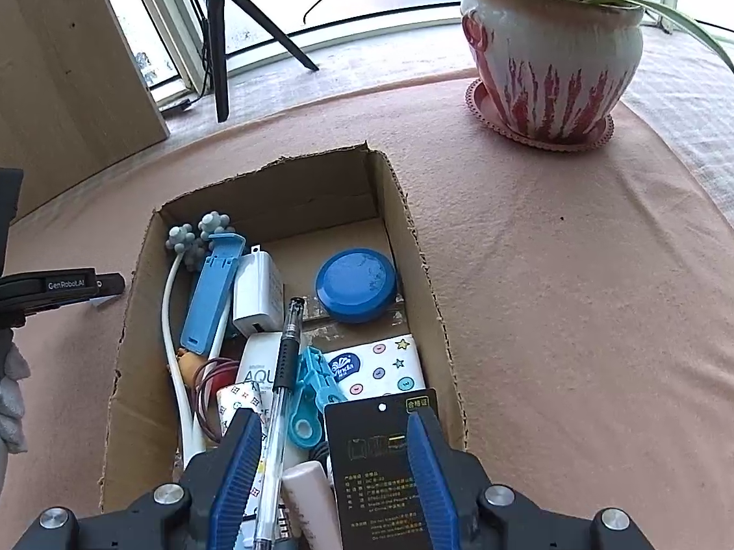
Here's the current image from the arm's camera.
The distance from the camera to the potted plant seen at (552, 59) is 21 cm.
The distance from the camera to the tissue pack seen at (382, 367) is 20 cm.
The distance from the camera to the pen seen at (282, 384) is 19 cm.
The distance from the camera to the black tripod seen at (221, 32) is 37 cm.
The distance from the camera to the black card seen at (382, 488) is 16 cm.
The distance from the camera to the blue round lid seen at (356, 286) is 24 cm.
